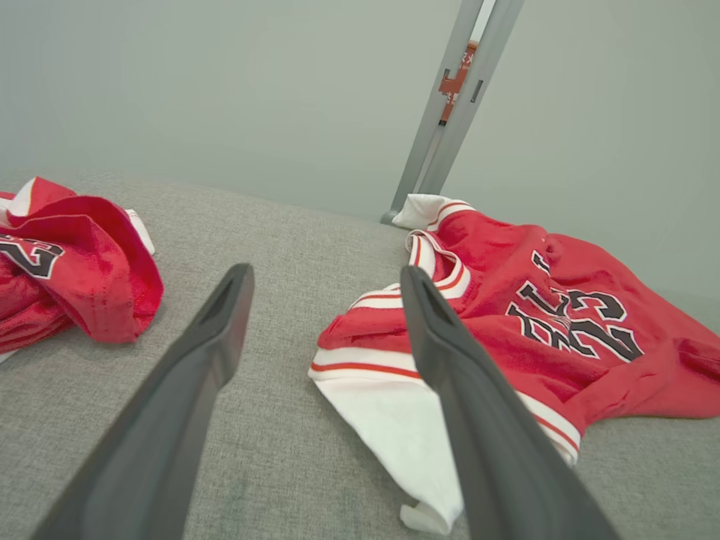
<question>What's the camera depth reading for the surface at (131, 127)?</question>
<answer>0.598 metres</answer>
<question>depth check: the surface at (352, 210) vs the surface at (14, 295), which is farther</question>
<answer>The surface at (352, 210)</answer>
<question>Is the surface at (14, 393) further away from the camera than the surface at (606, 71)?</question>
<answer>No</answer>
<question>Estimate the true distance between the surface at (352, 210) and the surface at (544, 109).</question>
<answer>0.363 metres</answer>
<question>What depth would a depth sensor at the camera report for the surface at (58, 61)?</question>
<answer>0.523 metres</answer>
